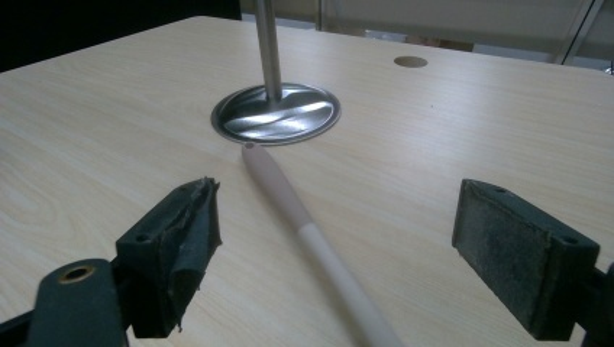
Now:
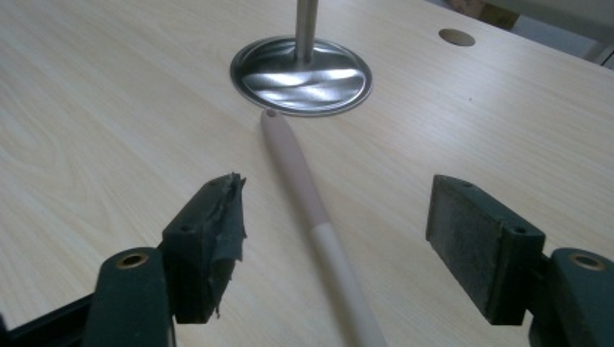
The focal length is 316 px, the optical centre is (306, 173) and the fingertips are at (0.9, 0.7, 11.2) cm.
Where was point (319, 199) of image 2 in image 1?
[302, 207]
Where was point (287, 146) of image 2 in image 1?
[268, 169]
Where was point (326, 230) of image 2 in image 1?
[311, 230]
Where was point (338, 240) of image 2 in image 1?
[325, 239]
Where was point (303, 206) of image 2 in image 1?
[288, 214]
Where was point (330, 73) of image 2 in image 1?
[303, 107]
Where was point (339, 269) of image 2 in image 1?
[330, 263]
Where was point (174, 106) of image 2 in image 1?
[163, 156]
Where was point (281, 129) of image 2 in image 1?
[260, 156]
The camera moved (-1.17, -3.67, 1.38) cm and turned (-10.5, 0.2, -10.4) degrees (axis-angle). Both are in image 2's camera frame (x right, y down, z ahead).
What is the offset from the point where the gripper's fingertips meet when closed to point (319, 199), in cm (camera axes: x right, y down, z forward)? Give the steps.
Same point in image 1: (302, 207)
Lens distortion: small
With the camera's turn undone = (302, 207) rotated by (10.5, -0.2, 10.4) degrees = (300, 148)
Disparity in y = 148 − 199 = -51 px
Pixels from centre = 148 − 173 = -25 px
Depth = (focal length × move down − pixels from centre × move ahead) / disparity = (316 × (-3.67) − (-25) × 1.38) / (-51) = (-1159.72 − (-34.5)) / (-51) = -1125.22 / (-51) = 22.1 cm
Right of the camera = (x − centre x) × depth / focal length = (319 − 306) × 22.1 / 316 = 0.9 cm
Down from the camera = (y − centre y) × depth / focal length = (199 − 173) × 22.1 / 316 = 1.8 cm
Offset = (right, down, depth) − fingertips = (0.9, 1.8, 22.1) − (0.9, 0.7, 11.2) = (0.0, 1.1, 10.9) cm
Between the fingers? no
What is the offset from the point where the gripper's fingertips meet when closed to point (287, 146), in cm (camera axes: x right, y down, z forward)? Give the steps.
Same point in image 1: (268, 169)
Lens distortion: small
With the camera's turn undone = (268, 169) rotated by (10.5, -0.2, 10.4) degrees = (273, 103)
Disparity in y = 103 − 146 = -43 px
Pixels from centre = 103 − 173 = -70 px
Depth = (focal length × move down − pixels from centre × move ahead) / disparity = (316 × (-3.67) − (-70) × 1.38) / (-43) = (-1159.72 − (-96.6)) / (-43) = -1063.12 / (-43) = 24.7 cm
Right of the camera = (x − centre x) × depth / focal length = (287 − 306) × 24.7 / 316 = -1.5 cm
Down from the camera = (y − centre y) × depth / focal length = (146 − 173) × 24.7 / 316 = -2.1 cm
Offset = (right, down, depth) − fingertips = (-1.5, -2.1, 24.7) − (0.9, 0.7, 11.2) = (-2.4, -2.8, 13.5) cm
Between the fingers? no
